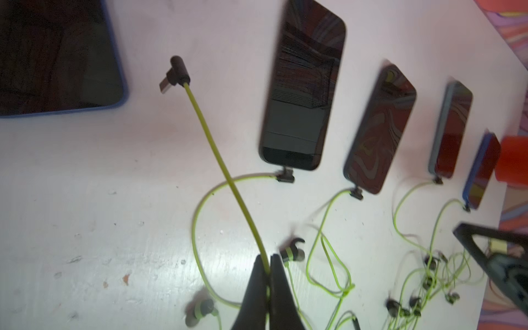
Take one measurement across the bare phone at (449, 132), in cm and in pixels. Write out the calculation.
Actual size ≈ 15.0 cm
Edge pixels: (438, 176), (462, 84)
Size in pixels = √((462 − 438)² + (176 − 84)²) = 95 px
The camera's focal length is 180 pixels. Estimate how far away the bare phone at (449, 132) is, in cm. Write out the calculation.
Distance = focal length × actual size / size in pixels = 180 × 15.0 / 95 = 28.4 cm
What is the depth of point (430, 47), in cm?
27.5
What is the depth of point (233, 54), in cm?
15.5
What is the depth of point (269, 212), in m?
0.186
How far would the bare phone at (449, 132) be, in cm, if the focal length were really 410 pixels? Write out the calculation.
Distance = focal length × actual size / size in pixels = 410 × 15.0 / 95 = 64.7 cm
